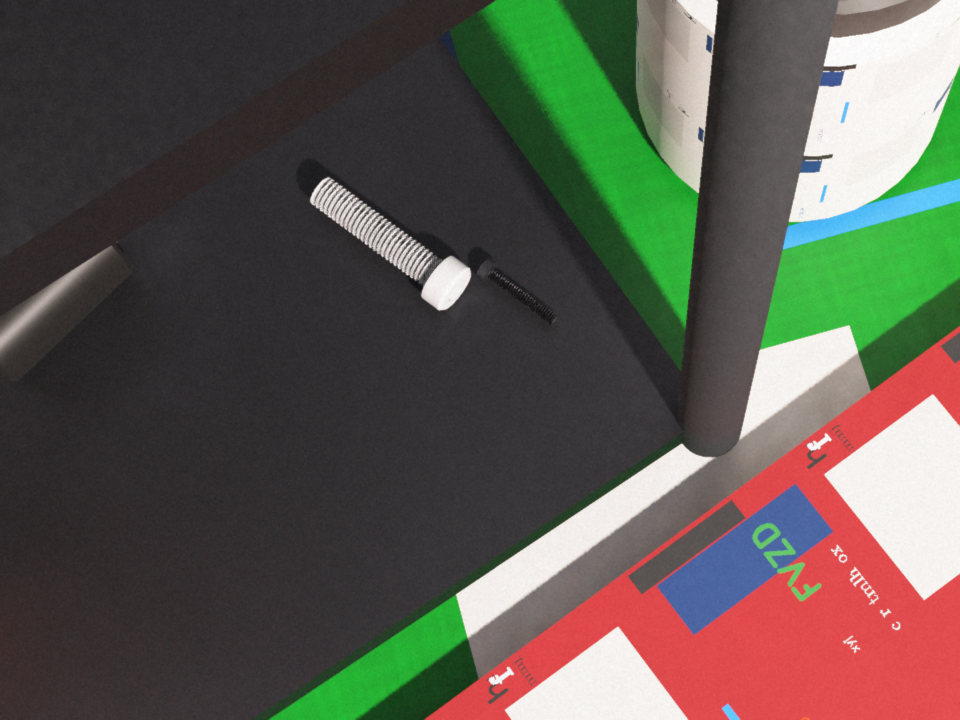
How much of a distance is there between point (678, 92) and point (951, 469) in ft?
0.358

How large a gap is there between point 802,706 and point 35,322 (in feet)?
0.648

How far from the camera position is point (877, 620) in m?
0.486

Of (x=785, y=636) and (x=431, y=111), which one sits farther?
(x=431, y=111)

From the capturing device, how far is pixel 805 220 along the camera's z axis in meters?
0.517

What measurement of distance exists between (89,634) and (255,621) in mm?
39

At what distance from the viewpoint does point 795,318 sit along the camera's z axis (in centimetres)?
51.8

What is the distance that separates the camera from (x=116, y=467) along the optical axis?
1.660 ft

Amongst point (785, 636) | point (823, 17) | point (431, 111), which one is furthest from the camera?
point (431, 111)

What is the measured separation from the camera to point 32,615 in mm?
498

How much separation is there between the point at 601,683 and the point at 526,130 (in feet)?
0.465

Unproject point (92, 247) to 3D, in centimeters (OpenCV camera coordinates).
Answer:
(-4.1, -1.2, 22.3)

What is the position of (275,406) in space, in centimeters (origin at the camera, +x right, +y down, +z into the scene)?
(-4.9, 1.1, 50.7)

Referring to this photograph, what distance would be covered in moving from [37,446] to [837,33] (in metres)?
0.216

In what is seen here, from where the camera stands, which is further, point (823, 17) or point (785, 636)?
point (785, 636)

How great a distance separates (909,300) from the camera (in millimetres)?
517

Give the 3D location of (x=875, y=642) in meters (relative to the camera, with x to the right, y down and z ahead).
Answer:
(0.090, 0.064, 0.485)

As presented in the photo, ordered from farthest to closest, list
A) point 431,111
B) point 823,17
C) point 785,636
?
point 431,111 → point 785,636 → point 823,17

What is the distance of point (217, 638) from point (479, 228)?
11.6 centimetres

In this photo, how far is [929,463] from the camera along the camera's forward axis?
0.495 meters

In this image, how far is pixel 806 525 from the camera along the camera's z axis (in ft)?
1.618

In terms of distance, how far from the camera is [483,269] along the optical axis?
50.7cm
